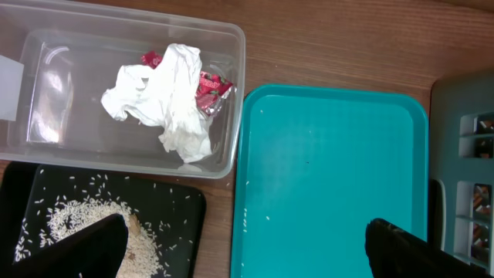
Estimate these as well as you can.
For the fingers to line up with the teal tray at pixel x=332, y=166, the hand should shift 5.3 inches to the right.
The gripper's remaining advance to be level with the teal tray is 10.6 inches.
